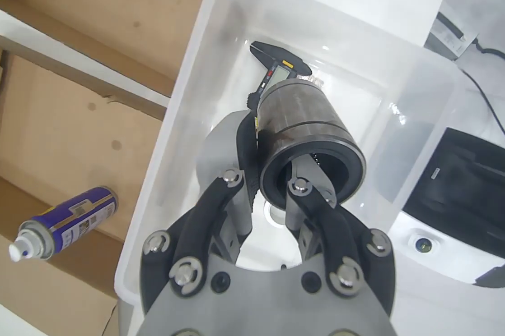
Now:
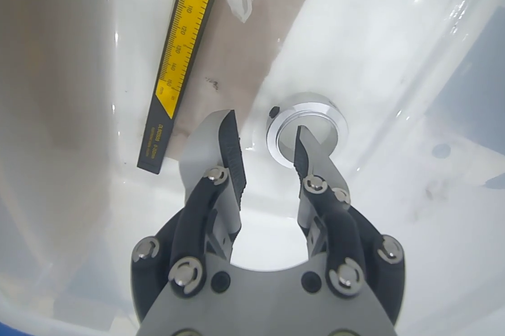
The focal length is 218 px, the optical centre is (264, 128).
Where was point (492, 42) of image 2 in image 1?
[374, 166]
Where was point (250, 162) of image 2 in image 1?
[253, 223]
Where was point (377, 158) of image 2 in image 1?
hidden
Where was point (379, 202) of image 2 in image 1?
hidden
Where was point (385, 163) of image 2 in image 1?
hidden
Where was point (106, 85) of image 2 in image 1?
[189, 173]
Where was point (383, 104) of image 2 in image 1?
hidden
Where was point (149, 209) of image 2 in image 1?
hidden
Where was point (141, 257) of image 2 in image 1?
on the gripper
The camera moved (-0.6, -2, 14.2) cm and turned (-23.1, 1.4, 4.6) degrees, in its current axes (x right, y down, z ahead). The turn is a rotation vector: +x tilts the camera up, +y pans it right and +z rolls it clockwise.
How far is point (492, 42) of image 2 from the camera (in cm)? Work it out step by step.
In image 1: (374, 166)
Lens distortion: too large to triangulate
Depth by eye ≈ 11.2 cm
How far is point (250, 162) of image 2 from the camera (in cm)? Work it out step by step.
In image 1: (253, 223)
Lens distortion: small
With the camera's turn undone = (253, 223) rotated by (23.1, -1.4, -4.6) degrees = (252, 131)
Parallax in y = 131 - 162 = -31 px
Pixels from centre = 131 - 128 = 3 px
Depth = (focal length · move down - pixels from centre · move ahead) / parallax = (218 · (-2) - 3 · 14.2) / (-31) = (-436 - 42.6) / (-31) = -478.6 / (-31) = 15.4 cm
